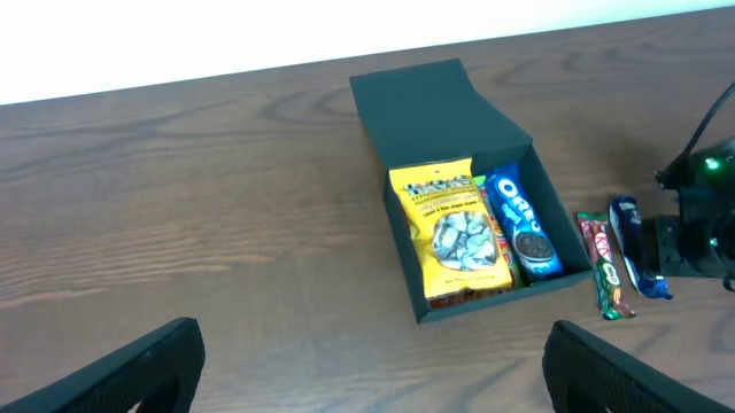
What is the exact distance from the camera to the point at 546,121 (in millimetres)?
602

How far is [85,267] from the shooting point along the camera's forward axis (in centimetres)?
49.4

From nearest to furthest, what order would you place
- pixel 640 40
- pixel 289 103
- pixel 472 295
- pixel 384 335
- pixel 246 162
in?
1. pixel 472 295
2. pixel 384 335
3. pixel 246 162
4. pixel 289 103
5. pixel 640 40

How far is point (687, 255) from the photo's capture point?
1.258ft

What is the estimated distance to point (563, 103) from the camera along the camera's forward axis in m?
0.62

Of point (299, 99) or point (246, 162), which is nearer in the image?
point (246, 162)

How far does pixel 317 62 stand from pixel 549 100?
15.84 inches

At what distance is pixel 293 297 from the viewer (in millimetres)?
478

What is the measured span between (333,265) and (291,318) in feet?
0.28

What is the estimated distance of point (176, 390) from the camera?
85 millimetres

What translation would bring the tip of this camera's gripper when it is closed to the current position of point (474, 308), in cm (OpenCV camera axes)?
(12.2, 8.4, 33.6)

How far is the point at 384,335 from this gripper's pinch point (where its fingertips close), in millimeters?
385

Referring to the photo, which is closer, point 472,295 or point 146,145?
point 472,295

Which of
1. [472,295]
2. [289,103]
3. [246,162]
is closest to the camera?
[472,295]

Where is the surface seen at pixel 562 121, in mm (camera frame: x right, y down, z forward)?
(312, -139, 602)

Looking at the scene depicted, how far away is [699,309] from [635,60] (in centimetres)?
44.2

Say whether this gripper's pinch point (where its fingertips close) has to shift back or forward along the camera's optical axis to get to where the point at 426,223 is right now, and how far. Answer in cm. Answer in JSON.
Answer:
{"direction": "forward", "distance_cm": 33.4}

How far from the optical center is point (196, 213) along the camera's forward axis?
1.734 ft

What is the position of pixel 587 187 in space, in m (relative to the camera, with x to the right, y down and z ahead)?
(0.322, -0.028, 0.549)

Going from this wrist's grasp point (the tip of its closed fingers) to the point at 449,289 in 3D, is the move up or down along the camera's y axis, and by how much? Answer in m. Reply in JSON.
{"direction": "down", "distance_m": 0.055}

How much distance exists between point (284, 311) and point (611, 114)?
1.961 feet

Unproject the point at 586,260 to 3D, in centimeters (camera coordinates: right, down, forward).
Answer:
(24.8, 6.2, 42.4)

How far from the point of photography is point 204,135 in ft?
1.93

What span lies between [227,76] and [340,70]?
0.20m

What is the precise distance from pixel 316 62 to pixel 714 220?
58.7 cm

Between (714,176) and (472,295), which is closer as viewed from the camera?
(714,176)

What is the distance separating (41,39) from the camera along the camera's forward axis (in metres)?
0.55
